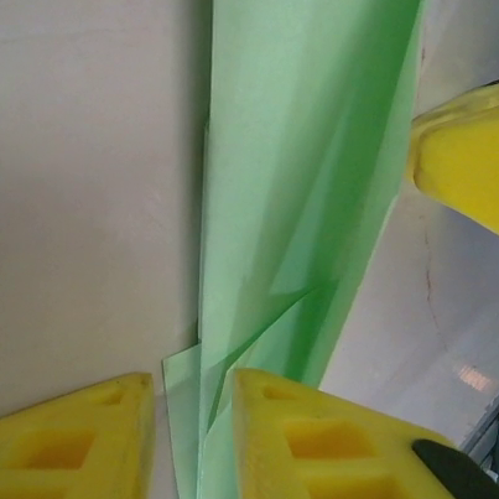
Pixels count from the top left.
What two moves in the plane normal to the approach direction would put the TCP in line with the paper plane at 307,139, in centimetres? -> Right 2.3 centimetres, up 4.3 centimetres.
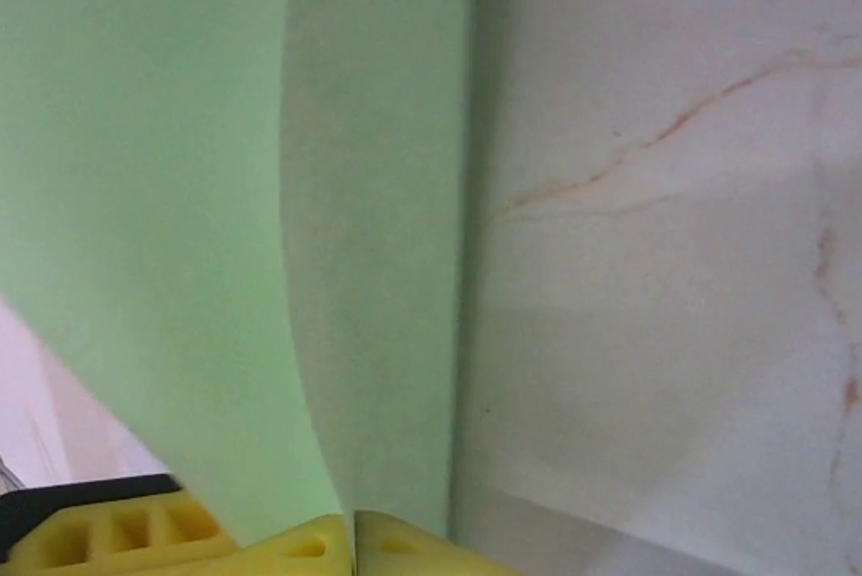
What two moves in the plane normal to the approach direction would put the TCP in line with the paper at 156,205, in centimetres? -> Left 3.8 centimetres, up 3.7 centimetres.
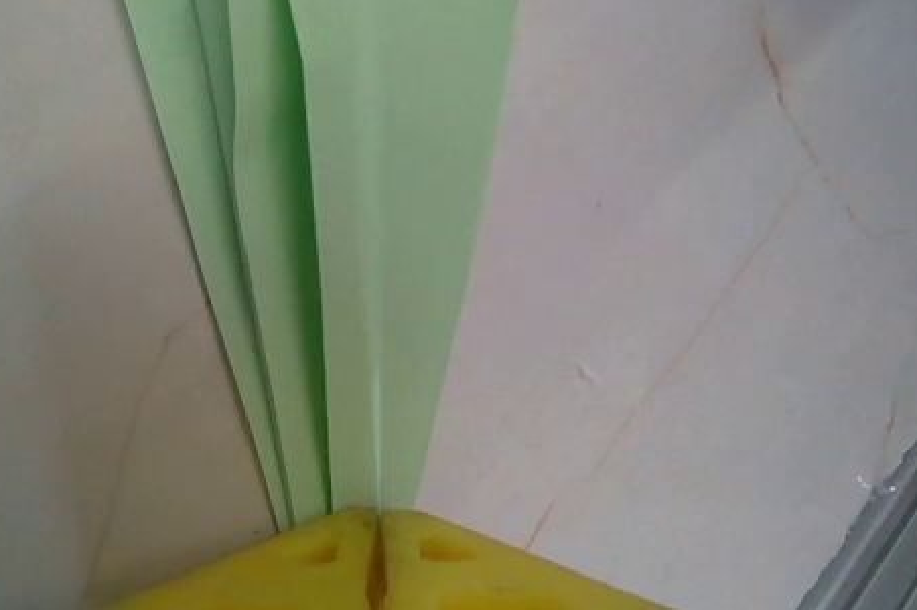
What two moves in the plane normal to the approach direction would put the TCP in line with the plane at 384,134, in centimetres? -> Right 0.0 centimetres, up 4.6 centimetres.
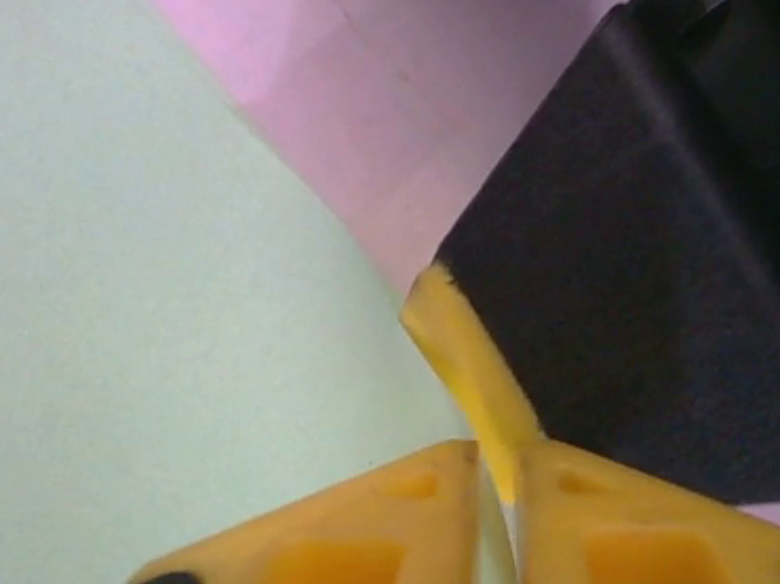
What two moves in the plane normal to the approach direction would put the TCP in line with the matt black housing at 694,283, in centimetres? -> Right 2.1 centimetres, up 2.2 centimetres.
